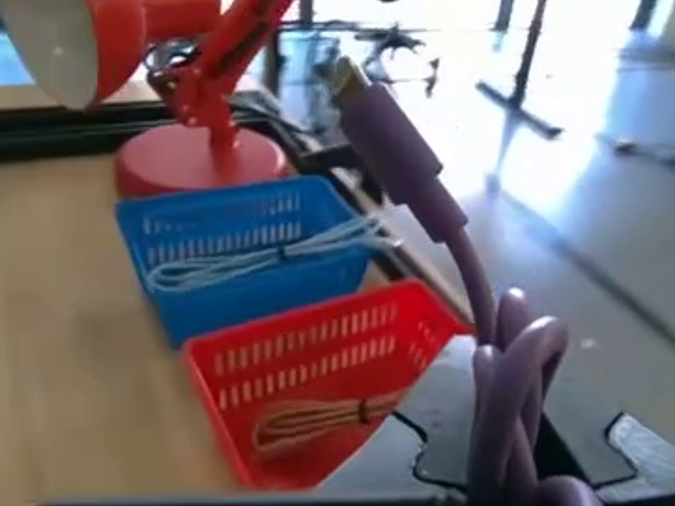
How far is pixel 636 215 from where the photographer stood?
238.5 cm

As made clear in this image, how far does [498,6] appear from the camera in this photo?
3.602 metres

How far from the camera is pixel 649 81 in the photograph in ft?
12.319

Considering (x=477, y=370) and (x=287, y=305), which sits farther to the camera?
(x=287, y=305)

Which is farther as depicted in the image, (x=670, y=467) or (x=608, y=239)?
(x=608, y=239)

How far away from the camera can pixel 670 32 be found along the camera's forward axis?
12.262 ft

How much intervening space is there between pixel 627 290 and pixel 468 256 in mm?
2092

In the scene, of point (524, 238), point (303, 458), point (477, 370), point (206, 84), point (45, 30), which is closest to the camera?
point (477, 370)

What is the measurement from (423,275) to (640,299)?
5.671 ft

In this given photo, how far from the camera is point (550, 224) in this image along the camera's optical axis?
2270 millimetres

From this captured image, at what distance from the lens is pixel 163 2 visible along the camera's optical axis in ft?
1.458

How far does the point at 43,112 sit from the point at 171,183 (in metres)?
0.195

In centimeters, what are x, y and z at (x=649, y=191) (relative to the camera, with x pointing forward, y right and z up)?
(260.1, 143.6, 28.6)

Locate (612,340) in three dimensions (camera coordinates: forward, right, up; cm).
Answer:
(172.8, 83.2, -26.7)

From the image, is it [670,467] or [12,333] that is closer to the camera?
[670,467]

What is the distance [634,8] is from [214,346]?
444.2 centimetres

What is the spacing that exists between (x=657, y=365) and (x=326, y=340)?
63.41 inches

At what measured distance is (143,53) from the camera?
423 mm

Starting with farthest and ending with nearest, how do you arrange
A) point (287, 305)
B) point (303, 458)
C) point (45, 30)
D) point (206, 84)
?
1. point (206, 84)
2. point (45, 30)
3. point (287, 305)
4. point (303, 458)

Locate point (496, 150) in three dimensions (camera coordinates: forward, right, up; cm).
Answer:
(280.4, 75.7, 49.0)

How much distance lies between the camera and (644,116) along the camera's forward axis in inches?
130.17

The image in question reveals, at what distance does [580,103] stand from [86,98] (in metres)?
3.427

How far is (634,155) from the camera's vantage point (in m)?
2.912
